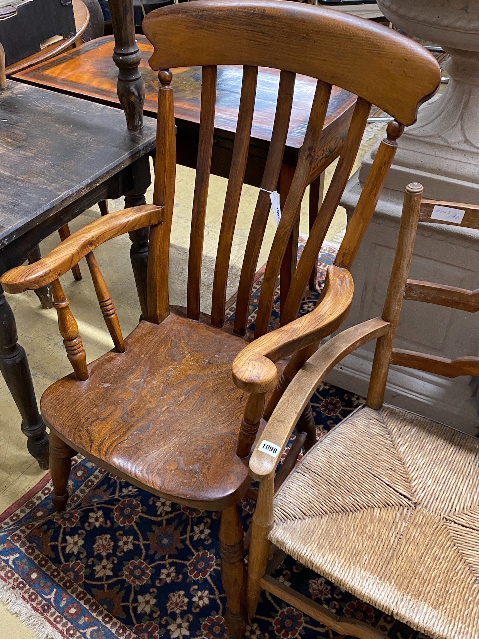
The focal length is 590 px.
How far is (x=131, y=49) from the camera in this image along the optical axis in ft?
4.37

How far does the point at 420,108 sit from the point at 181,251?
1.13 meters

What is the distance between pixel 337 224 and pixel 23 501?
1653 mm

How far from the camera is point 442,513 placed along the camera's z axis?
106 centimetres

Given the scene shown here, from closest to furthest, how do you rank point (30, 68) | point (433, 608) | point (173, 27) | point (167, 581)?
point (433, 608), point (173, 27), point (167, 581), point (30, 68)

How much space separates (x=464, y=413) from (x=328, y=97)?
3.27ft

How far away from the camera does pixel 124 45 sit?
4.35 ft

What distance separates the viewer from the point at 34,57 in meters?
1.89

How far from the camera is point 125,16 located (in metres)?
1.30

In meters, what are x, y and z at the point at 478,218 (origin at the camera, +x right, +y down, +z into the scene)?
(0.43, -0.18, 1.09)

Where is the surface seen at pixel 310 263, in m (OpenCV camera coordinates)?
(0.14, -0.11, 1.17)

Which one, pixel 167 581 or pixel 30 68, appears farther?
pixel 30 68

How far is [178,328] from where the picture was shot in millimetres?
1437

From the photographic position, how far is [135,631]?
4.28 feet

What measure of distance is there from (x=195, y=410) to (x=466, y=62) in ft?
3.11

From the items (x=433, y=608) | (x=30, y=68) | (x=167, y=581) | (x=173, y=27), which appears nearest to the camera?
(x=433, y=608)

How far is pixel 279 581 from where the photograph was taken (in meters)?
1.13

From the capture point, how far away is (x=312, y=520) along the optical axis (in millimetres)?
1047

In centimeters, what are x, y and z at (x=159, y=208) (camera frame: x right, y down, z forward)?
(-18, -24, 130)

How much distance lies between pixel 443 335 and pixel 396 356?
0.43 m

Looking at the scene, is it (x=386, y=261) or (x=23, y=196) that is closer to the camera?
(x=23, y=196)

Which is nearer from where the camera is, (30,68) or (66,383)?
(66,383)

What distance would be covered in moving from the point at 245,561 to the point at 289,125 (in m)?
1.05
